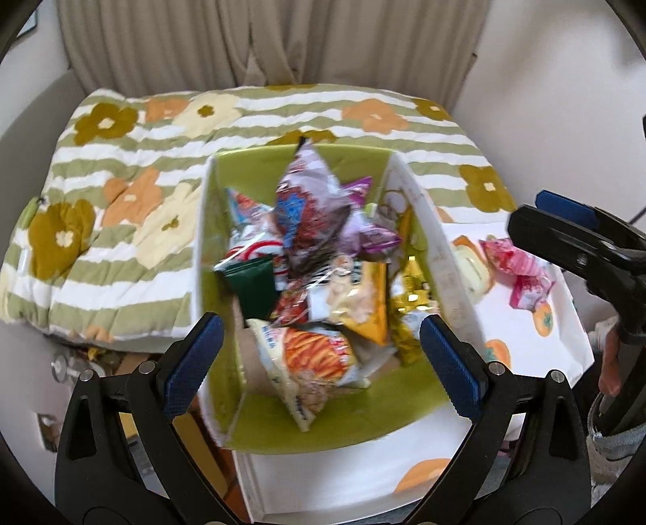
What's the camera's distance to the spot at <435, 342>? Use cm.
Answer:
9.3 centimetres
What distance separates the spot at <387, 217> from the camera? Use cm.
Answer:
34.2 centimetres
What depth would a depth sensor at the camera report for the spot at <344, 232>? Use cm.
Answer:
27.5 centimetres
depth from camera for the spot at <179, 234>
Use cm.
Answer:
52.1 centimetres
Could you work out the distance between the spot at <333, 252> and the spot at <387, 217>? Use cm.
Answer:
13.3 centimetres
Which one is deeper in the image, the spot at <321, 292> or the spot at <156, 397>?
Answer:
the spot at <321, 292>
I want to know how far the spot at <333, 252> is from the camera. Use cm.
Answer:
24.9 centimetres
